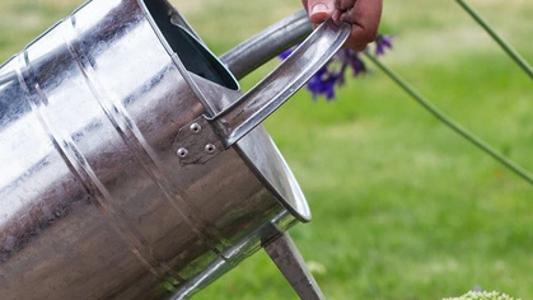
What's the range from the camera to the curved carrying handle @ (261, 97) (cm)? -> 118.2cm
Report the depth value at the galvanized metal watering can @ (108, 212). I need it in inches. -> 48.0in
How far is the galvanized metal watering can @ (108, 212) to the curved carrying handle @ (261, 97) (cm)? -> 13.5cm
